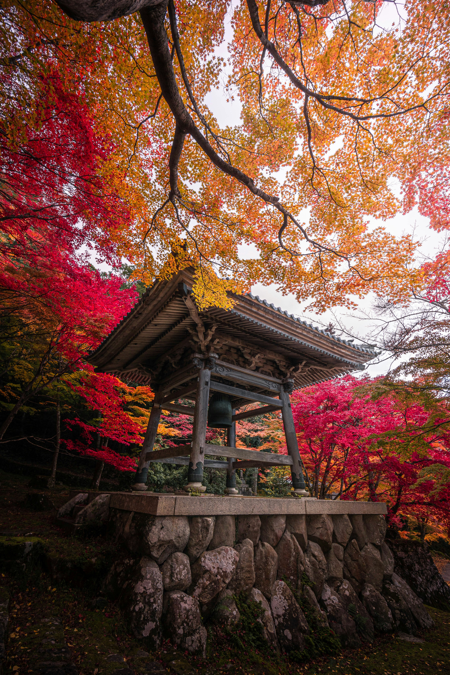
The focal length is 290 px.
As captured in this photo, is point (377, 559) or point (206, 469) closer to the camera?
point (377, 559)

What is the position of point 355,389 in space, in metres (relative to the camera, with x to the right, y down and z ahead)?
(2.79, 1.11, 6.17)

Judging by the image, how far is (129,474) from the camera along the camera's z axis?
449 inches

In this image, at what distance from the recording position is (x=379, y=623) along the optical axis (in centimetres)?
506

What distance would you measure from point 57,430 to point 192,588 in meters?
10.1

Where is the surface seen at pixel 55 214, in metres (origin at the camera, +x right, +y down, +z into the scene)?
(-4.15, -3.01, 7.04)

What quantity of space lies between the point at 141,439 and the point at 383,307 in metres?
8.14

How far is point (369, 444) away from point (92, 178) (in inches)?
346

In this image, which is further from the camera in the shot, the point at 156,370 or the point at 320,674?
the point at 156,370

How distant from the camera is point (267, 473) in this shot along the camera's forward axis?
17688mm

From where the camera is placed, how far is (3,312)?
8.49 meters

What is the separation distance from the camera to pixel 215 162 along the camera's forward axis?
3986 mm

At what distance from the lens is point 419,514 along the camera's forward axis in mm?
9156

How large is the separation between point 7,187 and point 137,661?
1002 centimetres

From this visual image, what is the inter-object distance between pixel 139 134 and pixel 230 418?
619cm

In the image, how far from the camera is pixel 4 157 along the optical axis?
5.42 metres

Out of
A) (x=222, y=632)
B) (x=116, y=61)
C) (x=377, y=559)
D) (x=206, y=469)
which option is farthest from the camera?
(x=206, y=469)

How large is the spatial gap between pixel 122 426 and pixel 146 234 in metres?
6.51

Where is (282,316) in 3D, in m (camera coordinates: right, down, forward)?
(1.19, -0.44, 5.96)

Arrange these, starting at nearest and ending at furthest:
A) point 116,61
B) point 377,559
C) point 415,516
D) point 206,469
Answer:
point 116,61
point 377,559
point 415,516
point 206,469

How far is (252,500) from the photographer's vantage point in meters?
4.75

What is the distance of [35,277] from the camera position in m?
7.60

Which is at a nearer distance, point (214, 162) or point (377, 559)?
point (214, 162)
